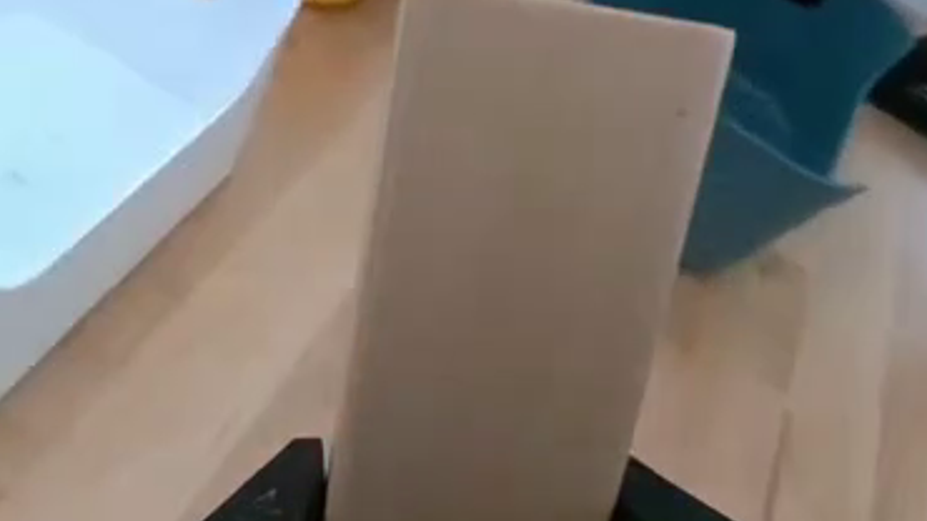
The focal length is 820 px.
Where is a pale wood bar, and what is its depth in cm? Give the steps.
Position in the image: (519, 286)
Endpoints: (359, 283), (655, 333)
Size in pixels = sqrt((655 - 359)**2 + (333 - 283)**2) = 300 px
Real size ~ 3.0 cm
Distance from the camera = focal length * real size / size in pixels = 820 * 3.0 / 300 = 8.2 cm
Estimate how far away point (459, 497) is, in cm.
8.7
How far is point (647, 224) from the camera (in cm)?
7.9
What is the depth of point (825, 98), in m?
0.448
